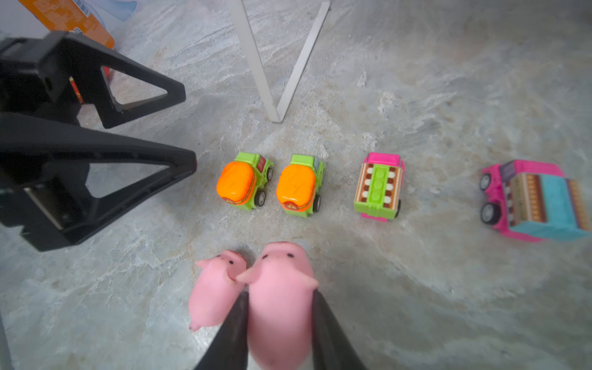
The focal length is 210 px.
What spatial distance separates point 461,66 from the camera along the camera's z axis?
0.643 feet

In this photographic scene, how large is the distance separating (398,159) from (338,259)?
7.7 centimetres

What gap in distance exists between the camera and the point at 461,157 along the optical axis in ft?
0.527

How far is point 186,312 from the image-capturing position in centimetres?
15.7

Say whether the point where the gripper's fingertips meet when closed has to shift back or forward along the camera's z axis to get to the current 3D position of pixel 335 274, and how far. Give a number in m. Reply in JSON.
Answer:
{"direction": "forward", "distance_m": 0.051}

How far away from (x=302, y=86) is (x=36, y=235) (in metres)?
0.233

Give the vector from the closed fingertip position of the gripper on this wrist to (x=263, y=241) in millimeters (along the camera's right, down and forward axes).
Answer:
(-13, -8, 73)

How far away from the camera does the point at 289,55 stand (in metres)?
0.262

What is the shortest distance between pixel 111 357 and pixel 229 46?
348 millimetres

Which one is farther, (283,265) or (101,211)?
(101,211)

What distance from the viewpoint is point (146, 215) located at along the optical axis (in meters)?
0.204

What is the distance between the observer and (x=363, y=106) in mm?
202

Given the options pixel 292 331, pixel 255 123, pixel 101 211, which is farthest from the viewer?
pixel 255 123

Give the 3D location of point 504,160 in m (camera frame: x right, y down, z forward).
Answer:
(0.166, -0.017, 0.153)

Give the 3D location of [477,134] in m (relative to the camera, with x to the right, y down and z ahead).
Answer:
(0.158, -0.038, 0.165)

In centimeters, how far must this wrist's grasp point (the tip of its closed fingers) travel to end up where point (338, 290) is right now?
6.4

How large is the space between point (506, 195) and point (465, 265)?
0.046m

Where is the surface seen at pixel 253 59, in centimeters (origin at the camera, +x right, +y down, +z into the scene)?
(-2.1, -9.0, 15.7)

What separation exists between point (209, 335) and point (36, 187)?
128 mm

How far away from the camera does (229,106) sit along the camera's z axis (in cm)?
24.5

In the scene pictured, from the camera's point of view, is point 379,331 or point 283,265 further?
point 379,331

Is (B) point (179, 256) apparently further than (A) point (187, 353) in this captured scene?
Yes

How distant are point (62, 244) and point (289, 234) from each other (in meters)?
0.135

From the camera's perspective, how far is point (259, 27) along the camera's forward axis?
30.5 centimetres

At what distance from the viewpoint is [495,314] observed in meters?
0.119

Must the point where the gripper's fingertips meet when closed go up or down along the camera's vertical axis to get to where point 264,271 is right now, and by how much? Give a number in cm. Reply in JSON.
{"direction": "up", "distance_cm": 1.7}

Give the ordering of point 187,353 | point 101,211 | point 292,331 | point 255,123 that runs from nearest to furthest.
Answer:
point 292,331 → point 101,211 → point 187,353 → point 255,123
